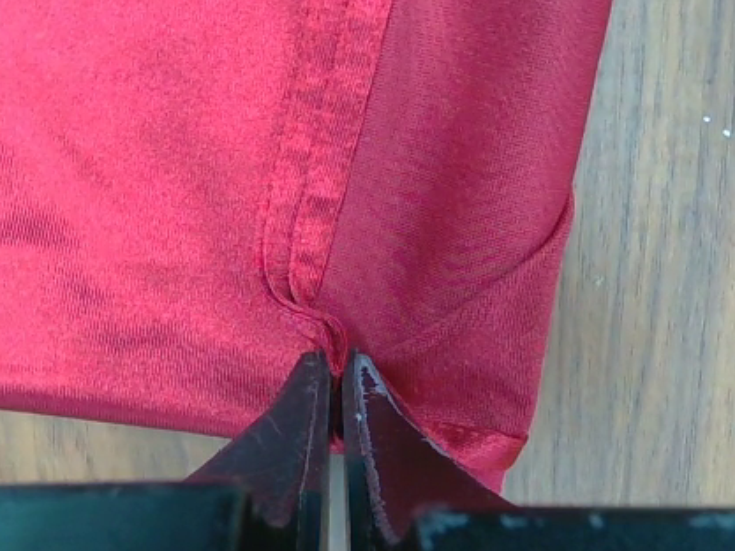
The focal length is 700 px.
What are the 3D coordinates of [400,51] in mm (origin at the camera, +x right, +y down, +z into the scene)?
(7, -44, 138)

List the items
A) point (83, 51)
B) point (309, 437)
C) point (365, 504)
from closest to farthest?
point (365, 504)
point (309, 437)
point (83, 51)

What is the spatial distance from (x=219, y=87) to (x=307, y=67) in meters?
0.018

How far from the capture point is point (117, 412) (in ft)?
0.498

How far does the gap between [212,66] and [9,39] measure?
0.041 metres

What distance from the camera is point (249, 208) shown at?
14.4 cm

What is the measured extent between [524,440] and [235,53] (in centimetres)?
10.2

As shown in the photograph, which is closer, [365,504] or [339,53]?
[365,504]

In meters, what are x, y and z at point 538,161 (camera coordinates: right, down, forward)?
(0.033, -0.022, 0.137)

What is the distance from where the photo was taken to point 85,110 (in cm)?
14.0

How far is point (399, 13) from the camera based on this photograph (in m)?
0.137

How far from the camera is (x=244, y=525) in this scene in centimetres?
3.8

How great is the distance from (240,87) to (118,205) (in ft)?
0.116

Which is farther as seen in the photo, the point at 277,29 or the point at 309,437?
the point at 277,29

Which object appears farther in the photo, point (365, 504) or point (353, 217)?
point (353, 217)

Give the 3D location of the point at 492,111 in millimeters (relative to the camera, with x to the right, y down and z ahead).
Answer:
(24, -32, 136)

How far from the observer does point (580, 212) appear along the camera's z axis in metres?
0.150

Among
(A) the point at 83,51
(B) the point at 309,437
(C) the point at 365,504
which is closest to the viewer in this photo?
(C) the point at 365,504

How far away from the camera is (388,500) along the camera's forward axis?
7.4cm

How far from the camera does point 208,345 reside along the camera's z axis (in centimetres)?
14.7

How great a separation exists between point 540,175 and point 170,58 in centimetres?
7.7

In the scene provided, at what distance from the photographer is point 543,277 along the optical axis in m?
0.143
